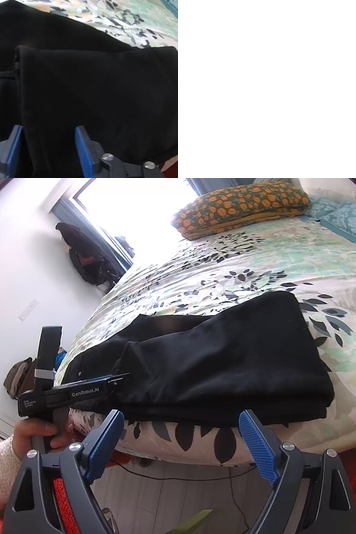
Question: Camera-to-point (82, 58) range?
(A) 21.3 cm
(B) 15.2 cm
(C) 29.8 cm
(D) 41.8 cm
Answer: (B) 15.2 cm

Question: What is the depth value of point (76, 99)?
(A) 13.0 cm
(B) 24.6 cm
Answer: (A) 13.0 cm

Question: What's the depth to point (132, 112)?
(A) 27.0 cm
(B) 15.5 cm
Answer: (B) 15.5 cm

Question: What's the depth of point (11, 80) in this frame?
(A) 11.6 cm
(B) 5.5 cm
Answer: (A) 11.6 cm

